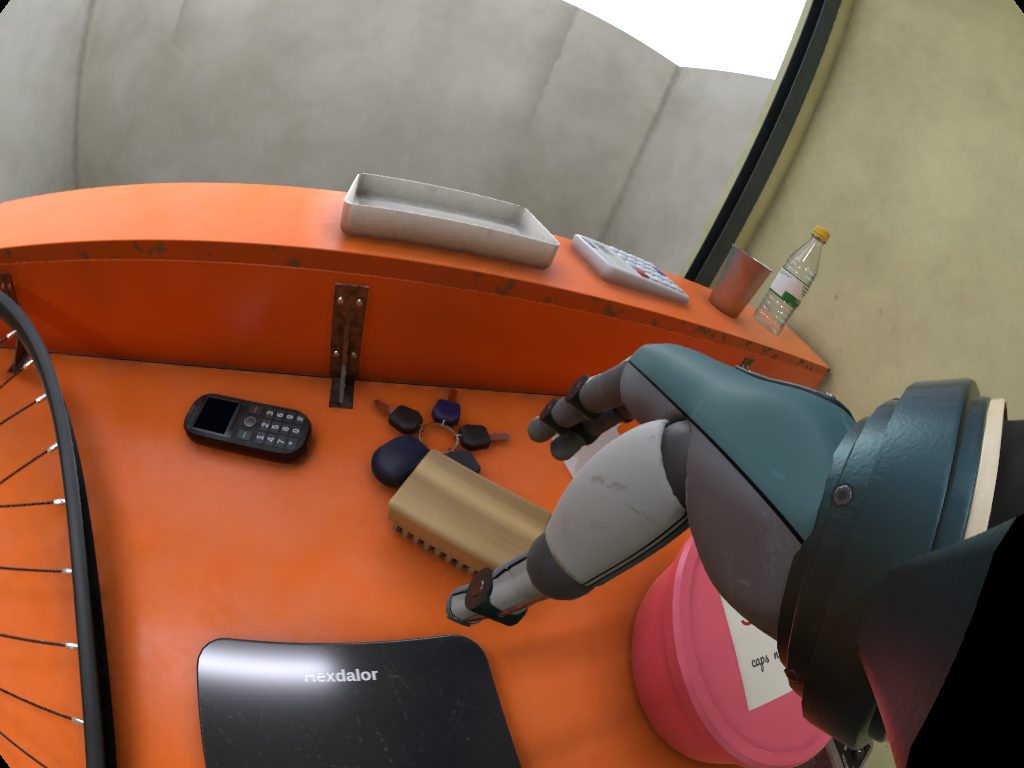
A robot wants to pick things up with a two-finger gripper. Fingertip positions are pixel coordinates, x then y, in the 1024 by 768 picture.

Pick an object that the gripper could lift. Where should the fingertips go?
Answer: [[235, 476], [255, 394]]

